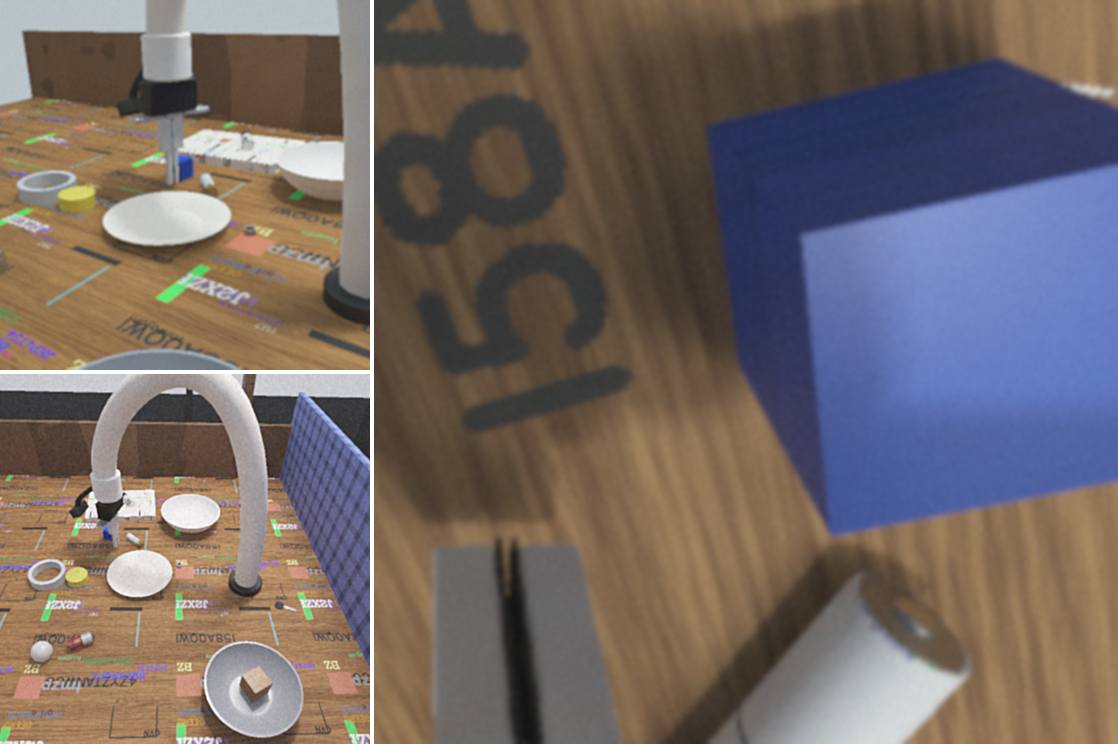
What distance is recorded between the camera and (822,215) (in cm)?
9.3

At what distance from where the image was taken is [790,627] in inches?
6.40

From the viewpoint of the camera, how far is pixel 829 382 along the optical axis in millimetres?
99

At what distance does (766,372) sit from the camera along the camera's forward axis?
0.120 metres

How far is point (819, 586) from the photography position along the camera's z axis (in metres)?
0.160

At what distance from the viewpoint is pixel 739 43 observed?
0.115 m

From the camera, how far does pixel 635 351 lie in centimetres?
13.1
